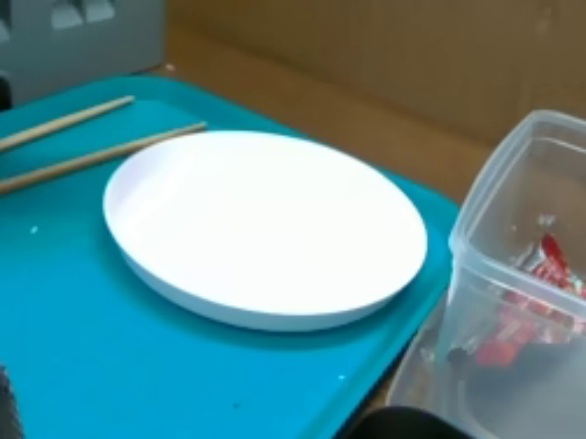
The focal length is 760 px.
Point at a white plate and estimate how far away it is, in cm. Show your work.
Location: (267, 230)
Opposite edges: (103, 204), (423, 258)
Size in pixels = √((423 - 103)² + (258 - 204)²) = 325 px
Real size ≈ 18.0 cm
Distance = focal length × real size / size in pixels = 760 × 18.0 / 325 = 42.1 cm
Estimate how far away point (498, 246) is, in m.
0.39
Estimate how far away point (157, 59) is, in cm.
64.9
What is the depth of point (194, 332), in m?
0.37
